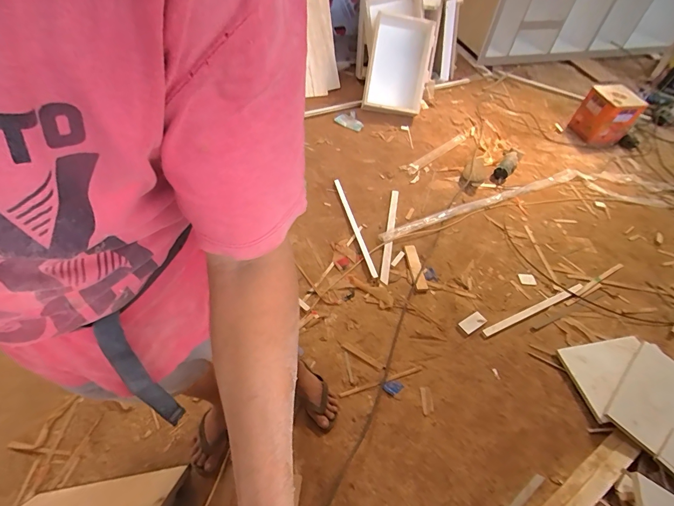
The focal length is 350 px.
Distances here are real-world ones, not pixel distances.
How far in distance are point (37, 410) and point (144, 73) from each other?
128.5 cm

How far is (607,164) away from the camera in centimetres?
194.7

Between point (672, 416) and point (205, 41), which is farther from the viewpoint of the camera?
point (672, 416)

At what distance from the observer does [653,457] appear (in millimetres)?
970

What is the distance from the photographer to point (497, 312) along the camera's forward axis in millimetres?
1316

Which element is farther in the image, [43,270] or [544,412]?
[544,412]

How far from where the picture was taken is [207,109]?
17.9 cm

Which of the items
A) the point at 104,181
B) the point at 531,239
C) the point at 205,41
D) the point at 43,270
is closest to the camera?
the point at 205,41

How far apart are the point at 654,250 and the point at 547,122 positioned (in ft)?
3.14

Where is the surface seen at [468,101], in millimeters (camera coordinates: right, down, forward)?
(854, -980, 2262)

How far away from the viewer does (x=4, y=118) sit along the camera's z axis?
13.7 centimetres

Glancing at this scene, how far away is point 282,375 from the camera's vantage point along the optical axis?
272 millimetres

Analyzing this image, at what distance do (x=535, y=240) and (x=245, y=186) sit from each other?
1666 millimetres

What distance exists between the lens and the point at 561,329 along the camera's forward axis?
127.7 cm

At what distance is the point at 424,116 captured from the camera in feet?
6.67

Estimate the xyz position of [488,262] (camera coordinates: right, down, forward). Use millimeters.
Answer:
(634, 42, 1463)

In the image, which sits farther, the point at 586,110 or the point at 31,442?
the point at 586,110

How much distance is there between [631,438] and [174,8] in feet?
4.58

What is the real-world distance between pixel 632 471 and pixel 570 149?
1.70 m

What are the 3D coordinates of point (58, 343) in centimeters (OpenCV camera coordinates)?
(-29.5, 9.6, 37.0)

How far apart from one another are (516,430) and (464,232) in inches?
32.14

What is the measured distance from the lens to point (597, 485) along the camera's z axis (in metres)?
0.95

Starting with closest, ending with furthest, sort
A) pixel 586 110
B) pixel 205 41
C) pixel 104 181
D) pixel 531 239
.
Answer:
pixel 205 41
pixel 104 181
pixel 531 239
pixel 586 110
